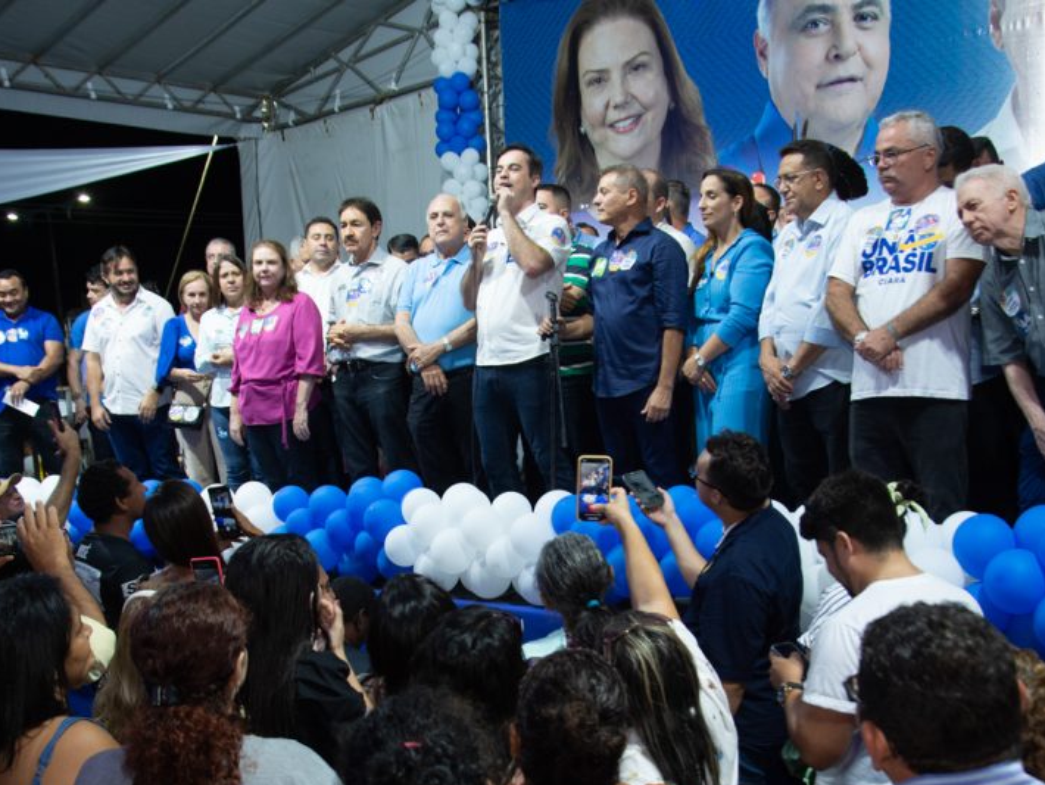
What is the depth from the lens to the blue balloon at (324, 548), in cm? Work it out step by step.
Opposite edges: (312, 529), (337, 572)
Physical size parallel to the image plane ≈ 21.9 cm
Apparent size = √((337 − 312)² + (572 − 529)²) = 50 px
Focal length ≈ 1110 px
Distance = focal length × physical size / apparent size = 1110 × 21.9 / 50 = 486.2 cm
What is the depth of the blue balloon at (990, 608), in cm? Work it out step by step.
Opposite edges: (967, 585), (1009, 631)
Physical size parallel to the image plane ≈ 18.0 cm
Apparent size = √((1009 − 967)² + (631 − 585)²) = 62 px
Distance = focal length × physical size / apparent size = 1110 × 18.0 / 62 = 322.3 cm
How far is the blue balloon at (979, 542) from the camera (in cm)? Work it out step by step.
Opposite edges: (958, 562), (1003, 519)
Physical size parallel to the image plane ≈ 18.1 cm
Apparent size = √((1003 − 958)² + (562 − 519)²) = 62 px
Distance = focal length × physical size / apparent size = 1110 × 18.1 / 62 = 324.0 cm
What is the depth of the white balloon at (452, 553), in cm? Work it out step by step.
Opposite edges: (454, 526), (454, 577)
Physical size parallel to the image plane ≈ 20.2 cm
Apparent size = 577 − 526 = 51 px
Distance = focal length × physical size / apparent size = 1110 × 20.2 / 51 = 439.6 cm
